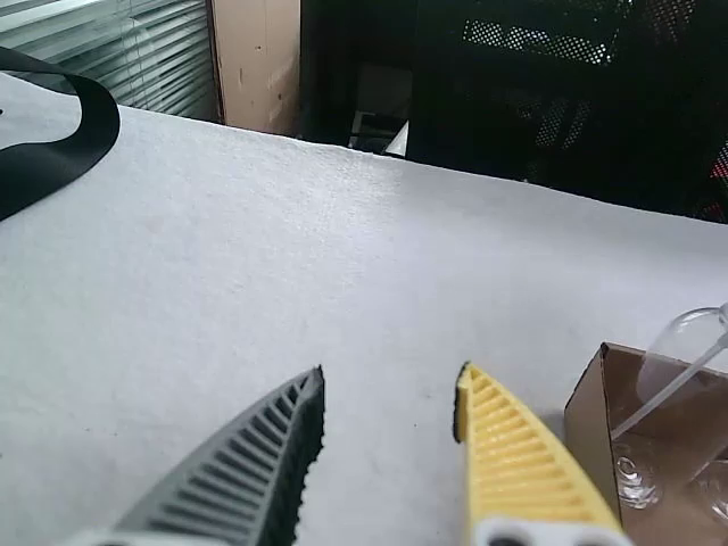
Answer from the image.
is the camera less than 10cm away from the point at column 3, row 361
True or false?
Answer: false
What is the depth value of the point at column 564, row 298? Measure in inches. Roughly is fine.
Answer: 14
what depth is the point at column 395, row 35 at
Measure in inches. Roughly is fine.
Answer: 64
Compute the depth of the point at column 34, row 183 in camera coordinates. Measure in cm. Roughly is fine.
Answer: 37
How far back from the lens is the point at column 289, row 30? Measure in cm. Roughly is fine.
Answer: 128
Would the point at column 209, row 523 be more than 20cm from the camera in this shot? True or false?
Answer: false
